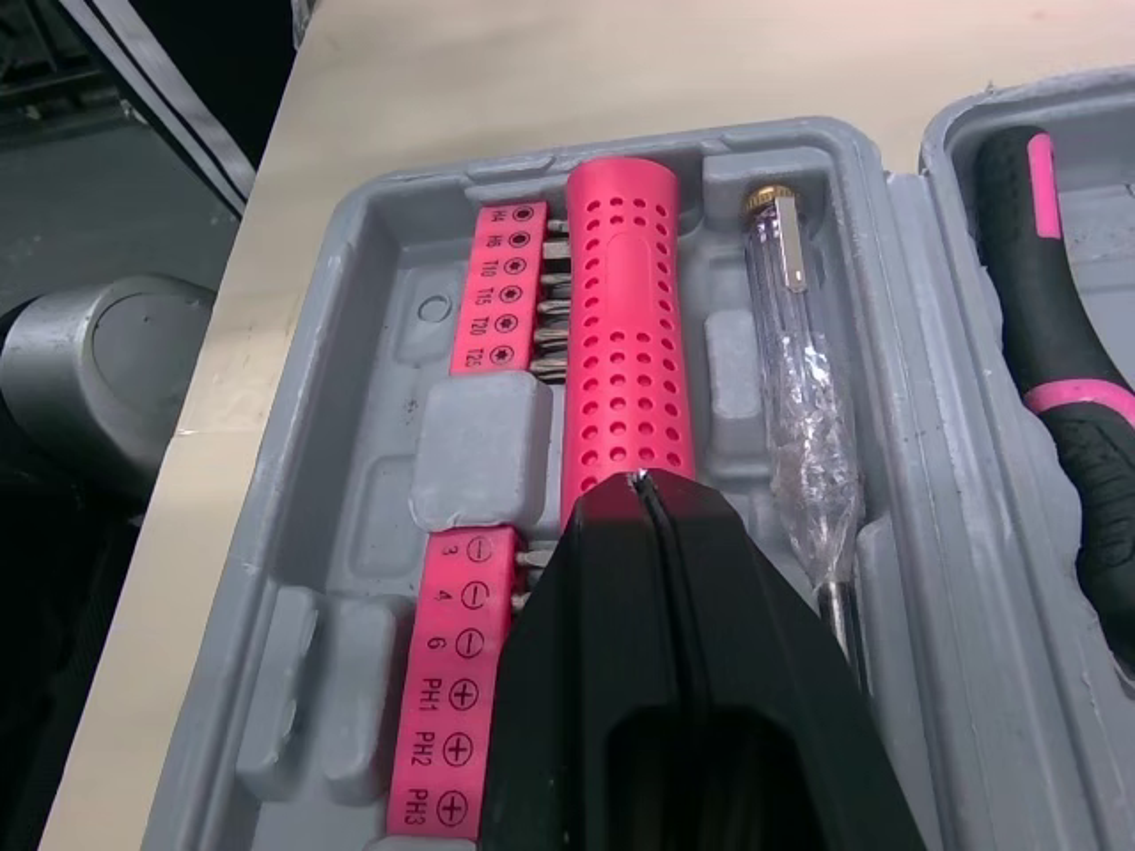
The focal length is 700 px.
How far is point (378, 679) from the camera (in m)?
0.115
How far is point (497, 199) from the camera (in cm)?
16.8
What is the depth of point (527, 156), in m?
0.167
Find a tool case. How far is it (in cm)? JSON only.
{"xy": [1002, 699], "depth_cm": 9.6}
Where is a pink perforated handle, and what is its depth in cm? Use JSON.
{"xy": [628, 406], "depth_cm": 12.3}
